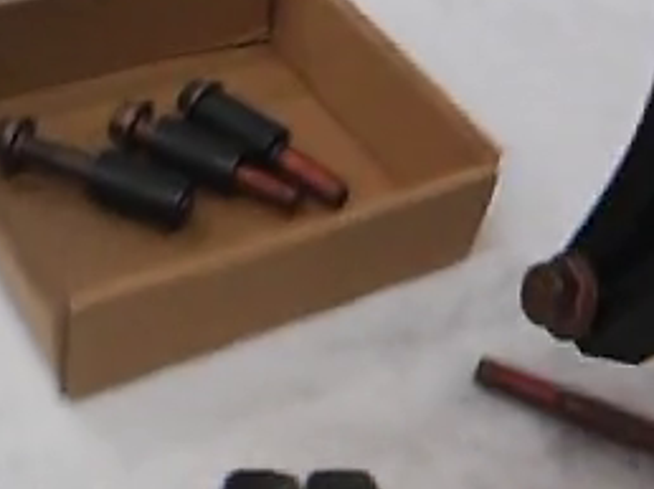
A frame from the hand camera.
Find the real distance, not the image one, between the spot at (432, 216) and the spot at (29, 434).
14cm
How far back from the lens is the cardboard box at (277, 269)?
38cm
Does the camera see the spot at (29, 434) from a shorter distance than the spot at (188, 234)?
yes
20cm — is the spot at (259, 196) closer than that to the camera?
no
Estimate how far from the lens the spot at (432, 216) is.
40cm
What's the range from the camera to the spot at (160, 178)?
42cm
